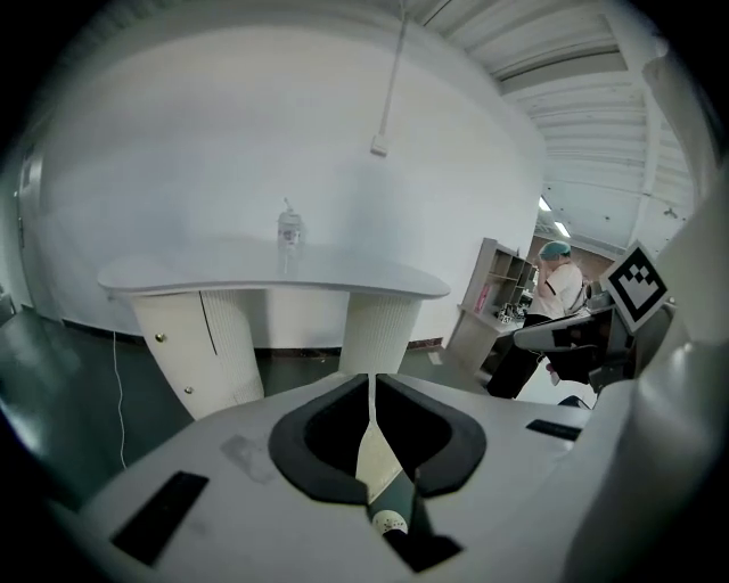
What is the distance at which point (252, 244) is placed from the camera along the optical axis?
59.7cm

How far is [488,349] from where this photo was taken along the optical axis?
3.613 feet

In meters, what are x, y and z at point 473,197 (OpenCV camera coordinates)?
(0.739, -0.646, 1.003)

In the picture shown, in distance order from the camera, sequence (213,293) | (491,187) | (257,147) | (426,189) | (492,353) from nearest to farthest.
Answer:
1. (213,293)
2. (257,147)
3. (426,189)
4. (491,187)
5. (492,353)

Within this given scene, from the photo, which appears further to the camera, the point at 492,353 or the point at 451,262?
the point at 492,353

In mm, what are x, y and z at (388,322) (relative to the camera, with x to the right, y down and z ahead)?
(73, 109, 562)

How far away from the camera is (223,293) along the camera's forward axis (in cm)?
39.5

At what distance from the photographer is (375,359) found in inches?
24.68

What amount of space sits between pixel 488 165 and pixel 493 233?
0.538 metres

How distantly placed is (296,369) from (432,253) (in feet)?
3.697

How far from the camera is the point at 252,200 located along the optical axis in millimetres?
653

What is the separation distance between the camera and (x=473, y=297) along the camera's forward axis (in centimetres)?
124.9

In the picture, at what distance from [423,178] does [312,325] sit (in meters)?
1.079

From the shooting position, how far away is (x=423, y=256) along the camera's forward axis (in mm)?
1054

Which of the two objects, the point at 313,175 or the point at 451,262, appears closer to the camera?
the point at 313,175

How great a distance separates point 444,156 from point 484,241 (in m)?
0.703

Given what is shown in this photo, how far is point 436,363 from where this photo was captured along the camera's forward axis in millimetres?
1230

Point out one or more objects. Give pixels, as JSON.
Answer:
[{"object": "clear bottle", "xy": [291, 229]}, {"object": "stool", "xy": [376, 457]}]
